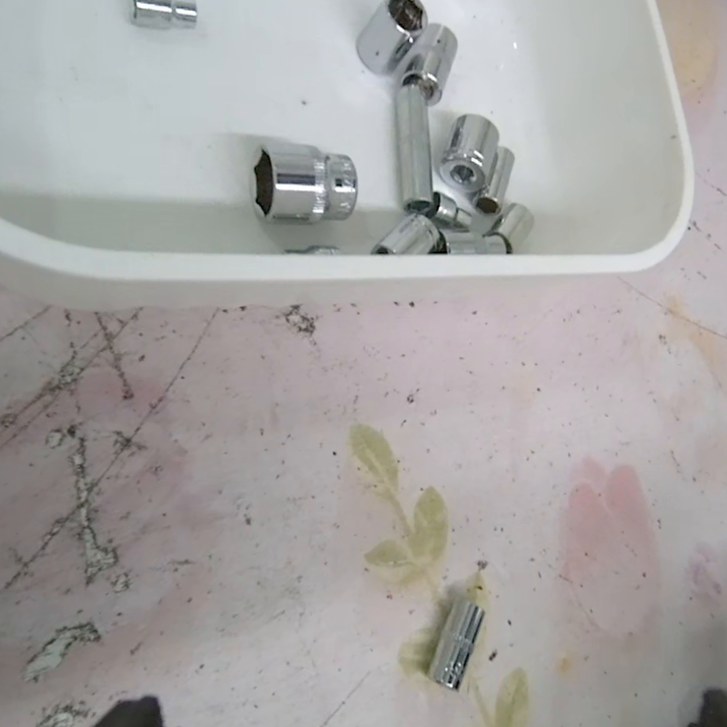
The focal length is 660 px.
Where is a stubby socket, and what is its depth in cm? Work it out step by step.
Pixel: (301, 182)
Edge pixels: (255, 182), (356, 182)
Span in pixels = 356 - 255 = 101 px
Actual span ~ 3.3 cm
Depth = focal length * actual span / span in pixels = 660 * 3.3 / 101 = 21.6 cm
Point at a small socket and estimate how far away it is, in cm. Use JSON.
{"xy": [472, 145], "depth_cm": 25.7}
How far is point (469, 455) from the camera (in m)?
0.248
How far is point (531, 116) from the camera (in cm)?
29.9
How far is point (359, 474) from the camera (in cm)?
22.5
